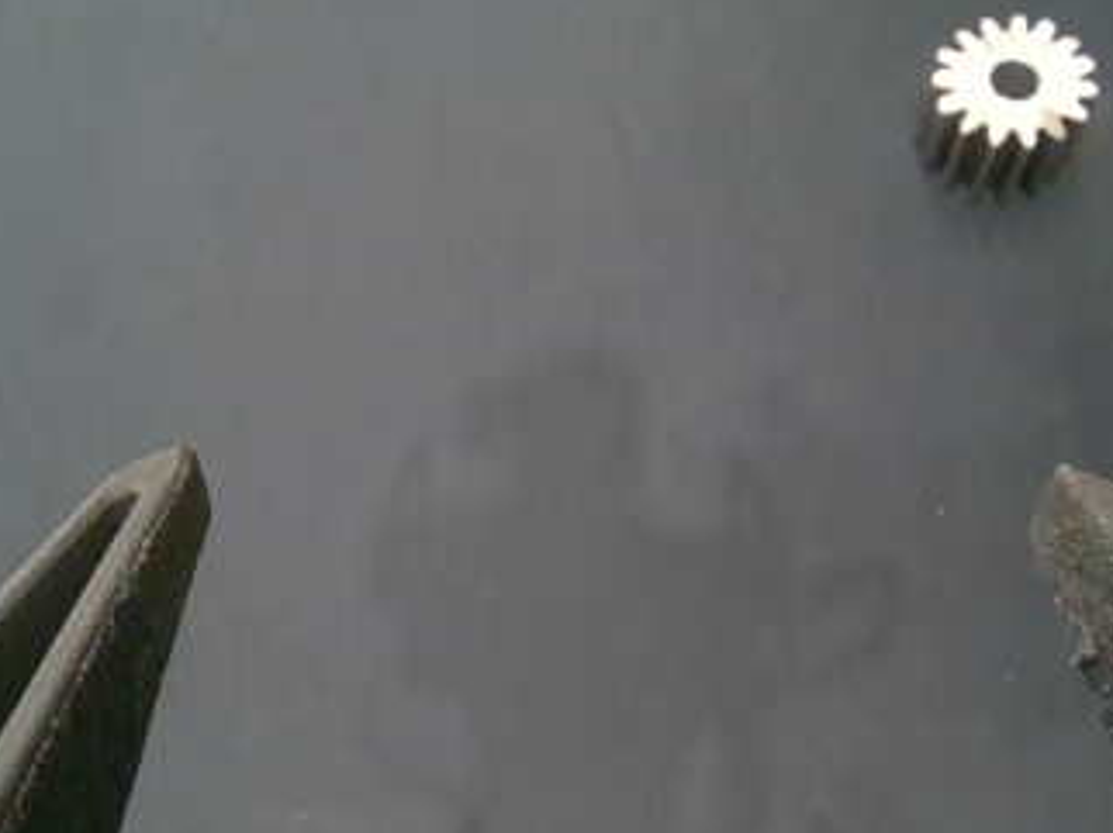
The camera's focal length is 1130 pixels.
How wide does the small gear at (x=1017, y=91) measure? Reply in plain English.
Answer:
Best guess: 47 mm.
